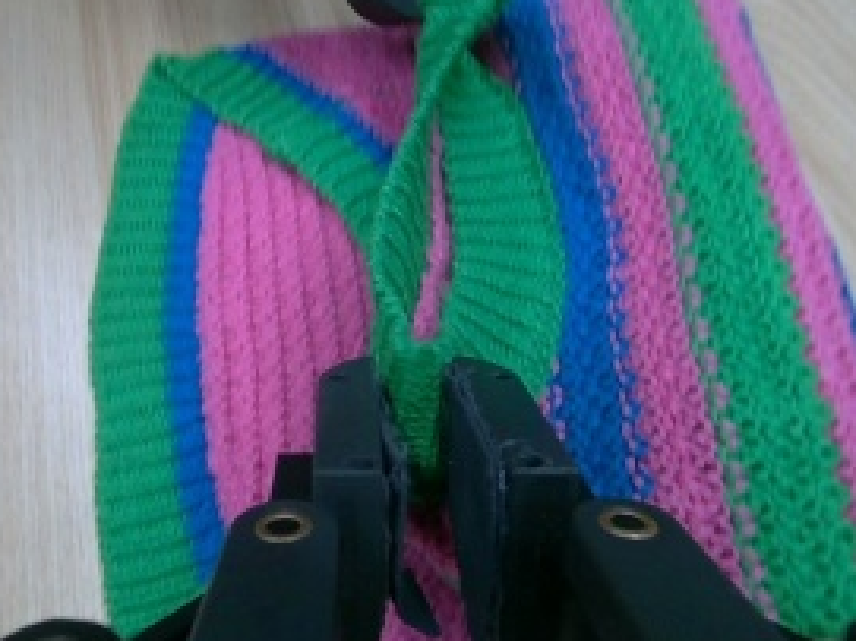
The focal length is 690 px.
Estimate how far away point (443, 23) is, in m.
0.158
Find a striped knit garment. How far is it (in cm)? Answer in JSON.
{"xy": [494, 184], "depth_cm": 15.6}
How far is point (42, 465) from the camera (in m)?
0.143
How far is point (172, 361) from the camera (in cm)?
15.1
